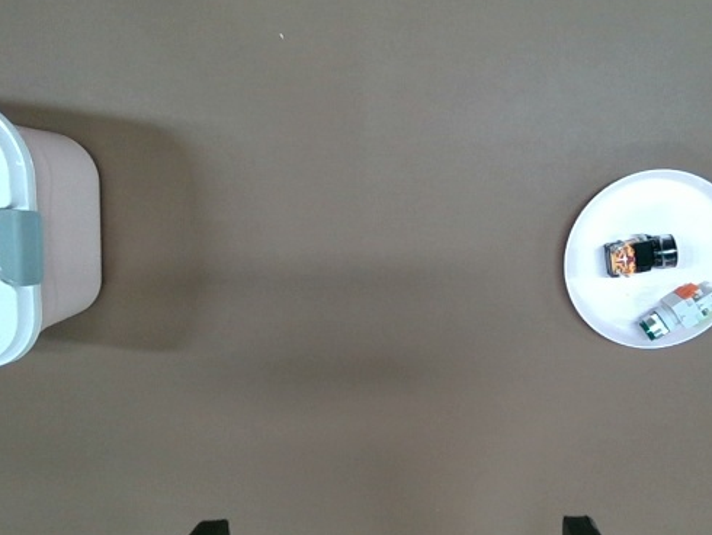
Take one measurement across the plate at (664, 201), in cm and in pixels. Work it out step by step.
Real size ≈ 18.2 cm
Edges: (656, 170), (656, 348)
Size in pixels = 348 - 170 = 178 px
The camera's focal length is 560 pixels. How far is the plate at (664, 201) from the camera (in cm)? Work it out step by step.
Distance = focal length × real size / size in pixels = 560 × 18.2 / 178 = 57.3 cm
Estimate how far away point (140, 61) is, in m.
0.58
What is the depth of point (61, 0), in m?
0.57
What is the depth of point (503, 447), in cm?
65.5
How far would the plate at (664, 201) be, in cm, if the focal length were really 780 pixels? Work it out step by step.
Distance = focal length × real size / size in pixels = 780 × 18.2 / 178 = 79.8 cm
